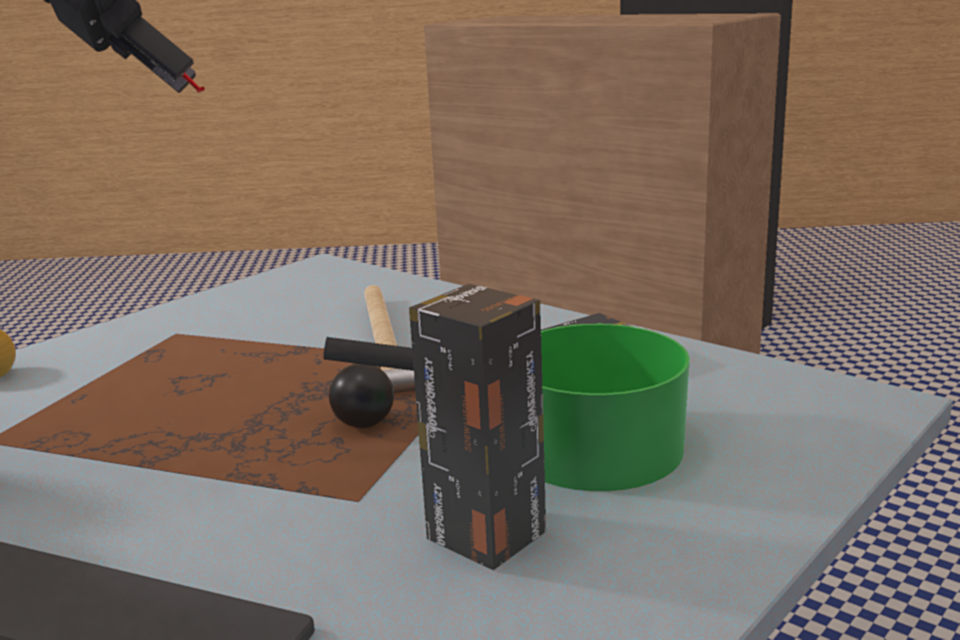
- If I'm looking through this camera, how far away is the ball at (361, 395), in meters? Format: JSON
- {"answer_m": 0.933}
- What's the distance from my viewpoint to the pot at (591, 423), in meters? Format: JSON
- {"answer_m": 0.809}
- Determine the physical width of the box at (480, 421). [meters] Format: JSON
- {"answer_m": 0.097}
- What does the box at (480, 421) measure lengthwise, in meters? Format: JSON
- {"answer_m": 0.217}
